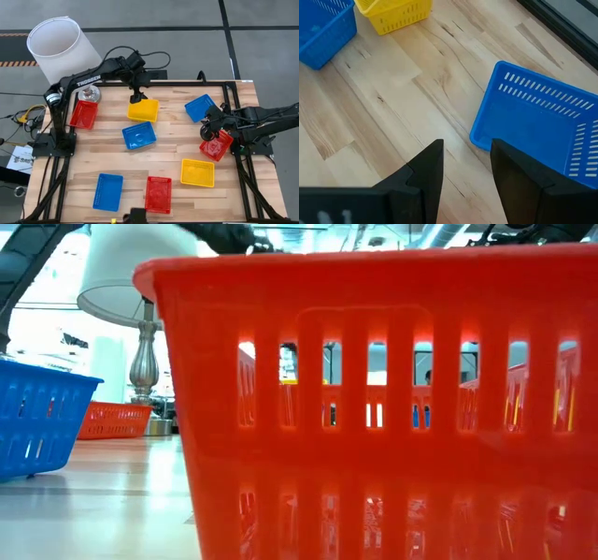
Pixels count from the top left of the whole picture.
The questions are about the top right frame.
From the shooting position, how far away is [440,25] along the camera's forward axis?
34.4 cm

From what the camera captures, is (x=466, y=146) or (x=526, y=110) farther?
(x=526, y=110)

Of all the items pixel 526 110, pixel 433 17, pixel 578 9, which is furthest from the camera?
pixel 578 9

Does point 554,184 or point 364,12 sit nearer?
point 554,184

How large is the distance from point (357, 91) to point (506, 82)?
0.209 m

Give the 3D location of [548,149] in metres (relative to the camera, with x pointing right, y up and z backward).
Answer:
(0.133, -0.050, -0.270)

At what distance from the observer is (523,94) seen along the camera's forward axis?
28.4cm

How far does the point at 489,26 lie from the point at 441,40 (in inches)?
3.46

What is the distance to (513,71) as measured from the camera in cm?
25.5

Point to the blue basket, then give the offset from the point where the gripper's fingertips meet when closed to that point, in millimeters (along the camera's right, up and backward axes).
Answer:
(546, 124), offset (126, 1, -174)

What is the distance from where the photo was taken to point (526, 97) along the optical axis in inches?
11.23

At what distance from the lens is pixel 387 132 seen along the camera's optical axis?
27.1 cm

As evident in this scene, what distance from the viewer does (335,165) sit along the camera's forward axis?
25.3cm

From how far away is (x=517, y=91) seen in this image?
28.1 centimetres

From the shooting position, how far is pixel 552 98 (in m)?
0.269

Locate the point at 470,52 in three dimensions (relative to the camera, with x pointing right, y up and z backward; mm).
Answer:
(35, 96, -326)

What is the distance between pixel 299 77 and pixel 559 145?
1.251 ft

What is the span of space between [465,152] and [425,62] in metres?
0.150
